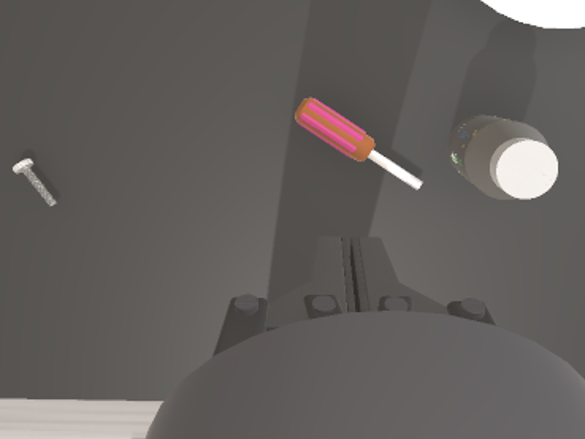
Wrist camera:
Euclidean the bottle @ (503, 157)–the screwdriver @ (346, 137) ... 113 millimeters
depth reading for pixel (419, 46) ... 324 millimeters
the bolt @ (34, 179) depth value ... 378 millimeters
depth order the screwdriver @ (346, 137) vs the bottle @ (503, 157) - farther ... the screwdriver
depth at pixel (435, 32) ... 321 millimeters
lens-to-pixel (213, 34) distance ... 341 millimeters
spatial distance the bolt @ (34, 179) to pixel (273, 229) ... 186 millimeters
